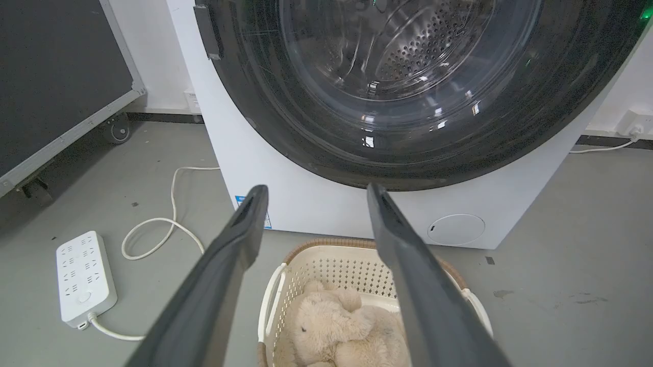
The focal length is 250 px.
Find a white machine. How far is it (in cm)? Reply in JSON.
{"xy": [434, 98], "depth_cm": 38.0}
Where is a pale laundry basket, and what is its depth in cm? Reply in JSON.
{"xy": [338, 261], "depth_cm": 46.6}
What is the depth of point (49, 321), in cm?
48.5
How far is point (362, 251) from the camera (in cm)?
44.3
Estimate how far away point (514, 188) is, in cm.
43.8
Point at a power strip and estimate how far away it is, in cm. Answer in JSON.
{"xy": [87, 289], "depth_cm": 50.9}
